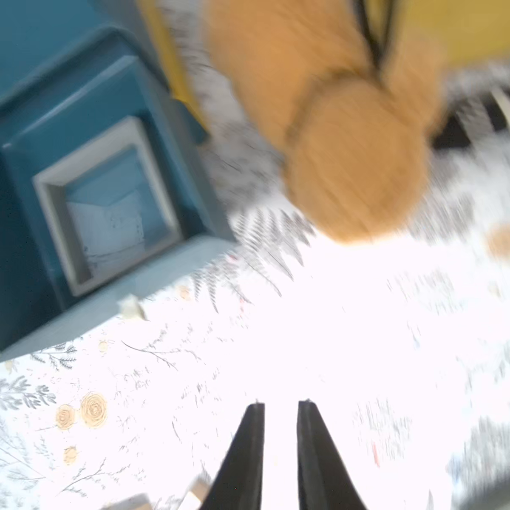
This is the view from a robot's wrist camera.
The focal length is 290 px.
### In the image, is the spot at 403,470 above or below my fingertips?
In the image, the spot at 403,470 is below the fingertips.

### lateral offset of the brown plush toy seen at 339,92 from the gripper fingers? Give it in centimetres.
Roughly 3.9 centimetres right for the brown plush toy seen at 339,92.

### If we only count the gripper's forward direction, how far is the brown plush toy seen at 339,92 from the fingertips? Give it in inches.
Approx. 6.4 inches.

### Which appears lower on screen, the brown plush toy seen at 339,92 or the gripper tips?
The gripper tips are lower in the 2D image.

